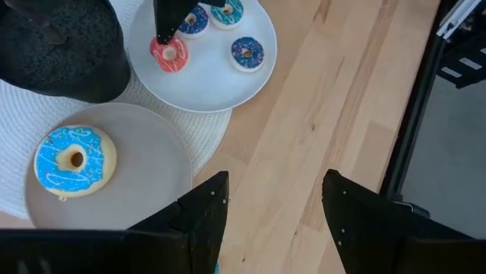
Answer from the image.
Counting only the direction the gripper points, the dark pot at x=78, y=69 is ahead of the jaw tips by 0.153 m.
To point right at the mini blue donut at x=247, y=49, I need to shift 0.008 m to the left and 0.057 m up.
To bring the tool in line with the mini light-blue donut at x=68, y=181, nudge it left.
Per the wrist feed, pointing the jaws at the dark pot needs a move up.
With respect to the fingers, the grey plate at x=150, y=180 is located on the left.
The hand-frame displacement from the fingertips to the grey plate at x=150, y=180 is 0.130 m to the left, 0.098 m down and 0.178 m forward.
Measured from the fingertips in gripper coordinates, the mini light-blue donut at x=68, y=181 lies 0.206 m to the left, 0.080 m down and 0.140 m forward.
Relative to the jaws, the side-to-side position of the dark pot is 0.176 m to the left.
